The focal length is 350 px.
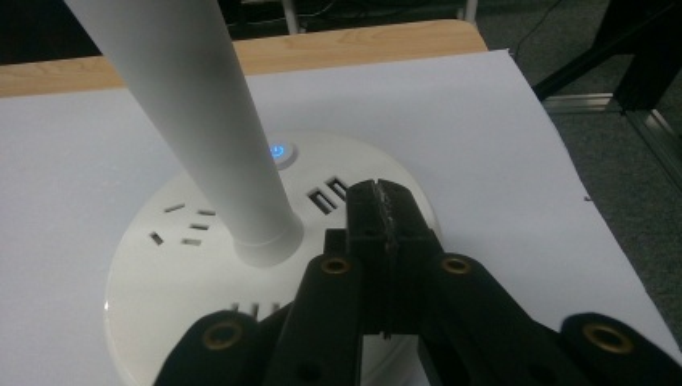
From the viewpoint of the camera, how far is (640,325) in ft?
0.392

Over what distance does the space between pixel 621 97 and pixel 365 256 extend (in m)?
1.444

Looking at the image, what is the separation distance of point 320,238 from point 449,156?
9.4 cm

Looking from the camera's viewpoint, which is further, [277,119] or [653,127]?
[653,127]

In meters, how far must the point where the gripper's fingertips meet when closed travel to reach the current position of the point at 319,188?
0.030

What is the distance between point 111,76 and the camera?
31.4cm

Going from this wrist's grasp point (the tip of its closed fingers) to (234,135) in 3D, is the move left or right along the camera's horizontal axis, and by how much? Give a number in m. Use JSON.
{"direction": "left", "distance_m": 0.033}

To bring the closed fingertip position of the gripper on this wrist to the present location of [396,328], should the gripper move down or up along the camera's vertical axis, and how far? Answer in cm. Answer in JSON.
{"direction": "down", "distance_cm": 2.4}

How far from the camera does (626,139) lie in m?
1.063

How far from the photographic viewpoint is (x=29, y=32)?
3.854ft

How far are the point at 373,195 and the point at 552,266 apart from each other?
3.45 inches

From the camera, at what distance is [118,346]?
105 millimetres

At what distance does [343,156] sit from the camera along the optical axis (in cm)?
14.6

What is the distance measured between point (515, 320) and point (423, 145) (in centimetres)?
14.0

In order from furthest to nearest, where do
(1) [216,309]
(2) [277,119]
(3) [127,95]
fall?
(3) [127,95], (2) [277,119], (1) [216,309]

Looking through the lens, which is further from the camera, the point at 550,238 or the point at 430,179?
the point at 430,179

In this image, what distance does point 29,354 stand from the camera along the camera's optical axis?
13.6 cm

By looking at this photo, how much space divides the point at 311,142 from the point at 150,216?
2.80 inches

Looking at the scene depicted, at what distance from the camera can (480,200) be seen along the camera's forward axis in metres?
0.161

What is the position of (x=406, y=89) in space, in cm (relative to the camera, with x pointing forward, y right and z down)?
(22.2, 4.2, -6.6)

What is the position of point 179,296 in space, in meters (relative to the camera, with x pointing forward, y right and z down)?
(0.113, -0.052, 0.034)

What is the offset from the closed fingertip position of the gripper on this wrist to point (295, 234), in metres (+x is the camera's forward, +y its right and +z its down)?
(0.005, -0.024, 0.007)

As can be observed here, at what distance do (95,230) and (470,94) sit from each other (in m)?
0.219

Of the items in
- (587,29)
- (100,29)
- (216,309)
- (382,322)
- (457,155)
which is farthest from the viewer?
(587,29)

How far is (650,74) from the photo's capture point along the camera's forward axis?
40.73 inches

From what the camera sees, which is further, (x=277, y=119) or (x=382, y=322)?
(x=277, y=119)

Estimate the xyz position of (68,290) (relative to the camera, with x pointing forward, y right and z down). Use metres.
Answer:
(0.153, -0.120, 0.043)
